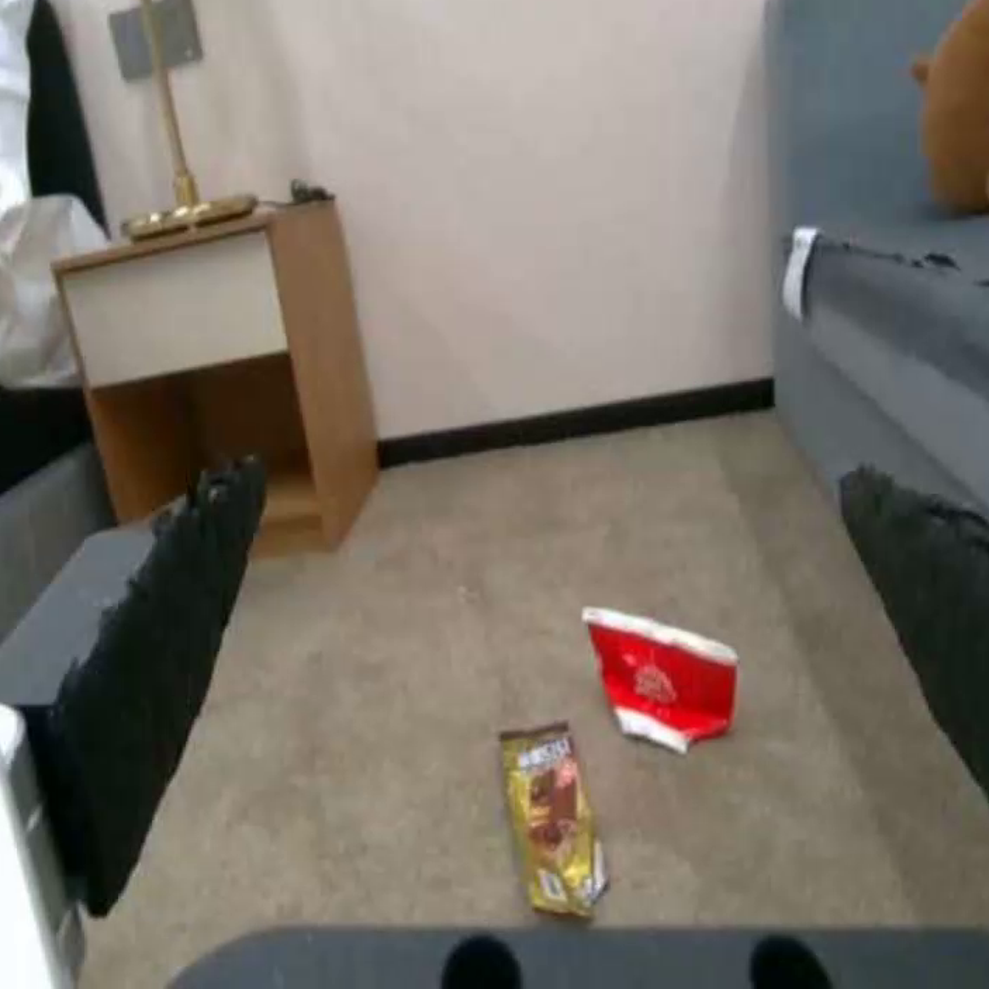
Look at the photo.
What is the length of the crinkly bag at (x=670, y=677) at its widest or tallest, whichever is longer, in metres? about 0.144 m
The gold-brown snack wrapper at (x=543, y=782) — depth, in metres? about 0.685 m
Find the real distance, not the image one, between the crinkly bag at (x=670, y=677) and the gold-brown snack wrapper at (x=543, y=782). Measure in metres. about 0.153 m
